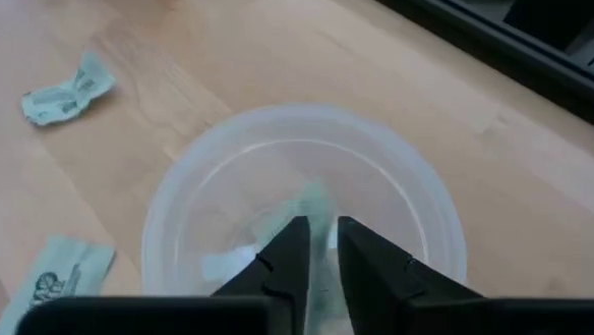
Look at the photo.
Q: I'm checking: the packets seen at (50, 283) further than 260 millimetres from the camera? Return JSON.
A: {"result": false}
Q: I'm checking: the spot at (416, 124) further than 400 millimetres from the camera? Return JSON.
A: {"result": false}
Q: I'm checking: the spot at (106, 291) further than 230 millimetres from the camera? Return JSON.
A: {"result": false}
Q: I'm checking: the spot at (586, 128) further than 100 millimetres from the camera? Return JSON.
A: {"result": true}
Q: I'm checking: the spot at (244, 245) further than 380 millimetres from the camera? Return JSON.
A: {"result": false}
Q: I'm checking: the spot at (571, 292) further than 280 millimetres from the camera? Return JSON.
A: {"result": false}
